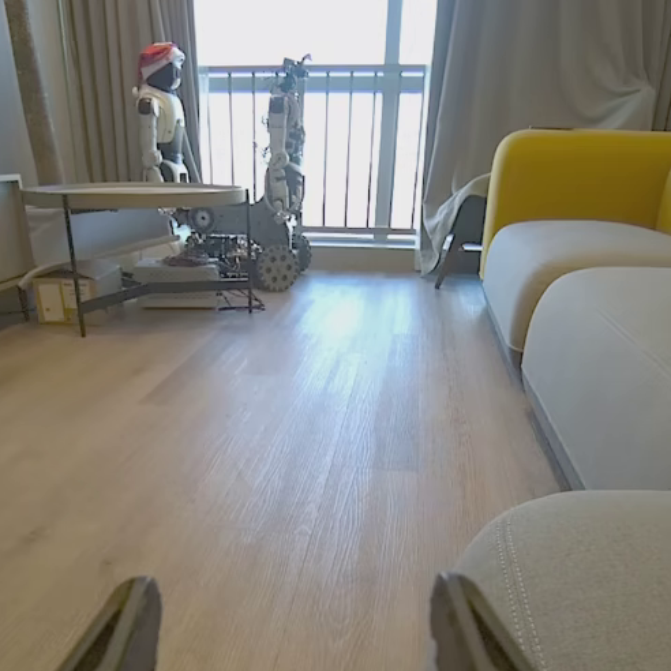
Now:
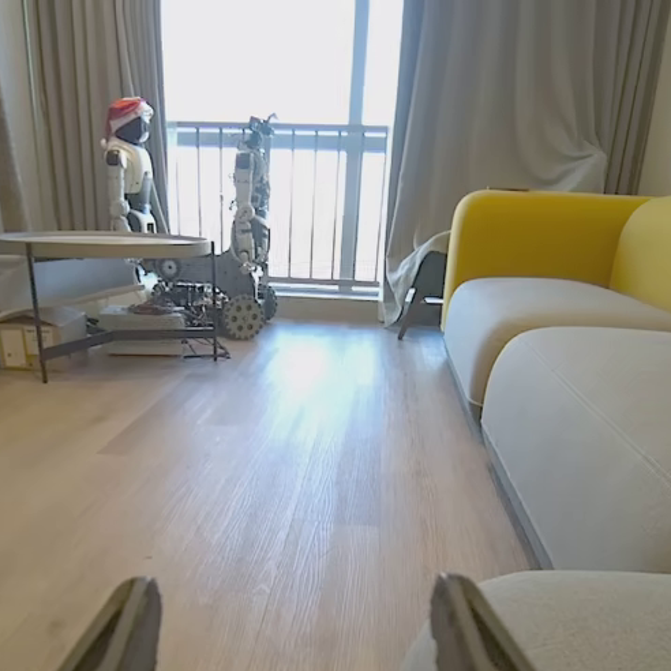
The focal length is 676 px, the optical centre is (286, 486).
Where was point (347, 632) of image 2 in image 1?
[386, 569]
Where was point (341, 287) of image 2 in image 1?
[377, 235]
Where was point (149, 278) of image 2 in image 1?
[182, 230]
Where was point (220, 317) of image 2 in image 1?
[254, 268]
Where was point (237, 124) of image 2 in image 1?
[271, 67]
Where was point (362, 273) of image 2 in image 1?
[398, 220]
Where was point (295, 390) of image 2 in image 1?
[331, 340]
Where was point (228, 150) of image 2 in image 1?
[261, 95]
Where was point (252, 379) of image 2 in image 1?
[288, 330]
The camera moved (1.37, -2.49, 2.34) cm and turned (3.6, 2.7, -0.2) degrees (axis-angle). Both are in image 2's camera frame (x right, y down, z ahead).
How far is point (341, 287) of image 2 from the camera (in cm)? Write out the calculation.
Same point in image 1: (377, 235)
Lens distortion: small
With the camera's turn undone = (377, 235) rotated by (-3.6, -2.7, 0.2) degrees = (344, 284)
Disparity in x = 344 - 341 = 3 px, too small to triangulate
Depth ≈ 406.0 cm
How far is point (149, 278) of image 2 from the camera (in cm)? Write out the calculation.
Same point in image 1: (182, 230)
Lens distortion: small
With the camera's turn undone = (182, 230) rotated by (-3.6, -2.7, 0.2) degrees = (153, 275)
Disparity in x = 153 - 149 = 4 px, too small to triangulate
Depth ≈ 309.8 cm
